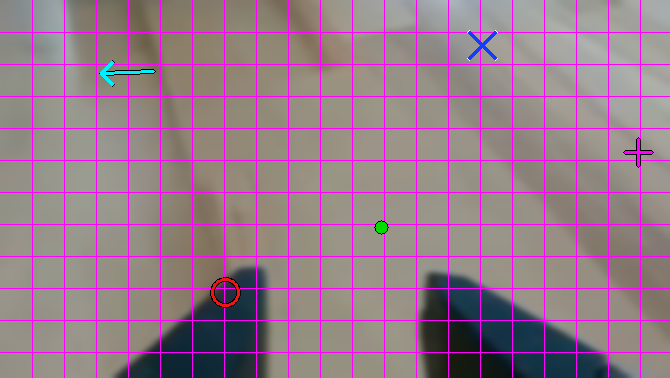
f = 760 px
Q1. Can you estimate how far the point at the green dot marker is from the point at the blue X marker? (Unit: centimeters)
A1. approx 14.2 cm

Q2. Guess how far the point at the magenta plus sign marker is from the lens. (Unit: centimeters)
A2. Roughly 28.7 cm from the viewpoint.

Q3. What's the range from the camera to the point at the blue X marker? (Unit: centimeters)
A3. I'd say 36.6 cm.

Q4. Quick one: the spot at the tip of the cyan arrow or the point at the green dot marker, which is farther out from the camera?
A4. The more distant is the spot at the tip of the cyan arrow.

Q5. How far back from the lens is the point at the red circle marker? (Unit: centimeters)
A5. 9.7 cm or so.

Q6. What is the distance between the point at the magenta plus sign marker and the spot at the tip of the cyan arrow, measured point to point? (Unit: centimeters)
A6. About 25.3 cm.

